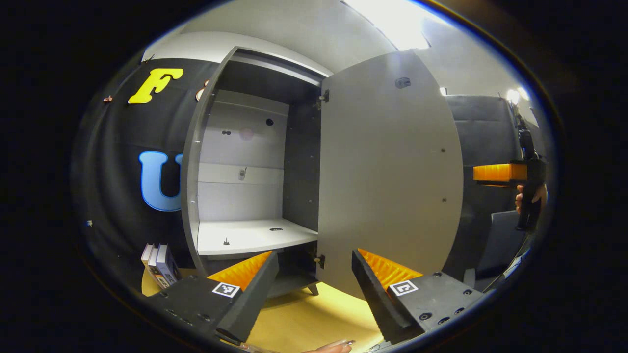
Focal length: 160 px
* **the cabinet door near (388, 181) depth estimate:** 29.5cm.
* **the bare shelf near (250, 238) range from camera:** 37.9cm.
* **the point at (294, 161) depth (from camera):** 60.0cm.
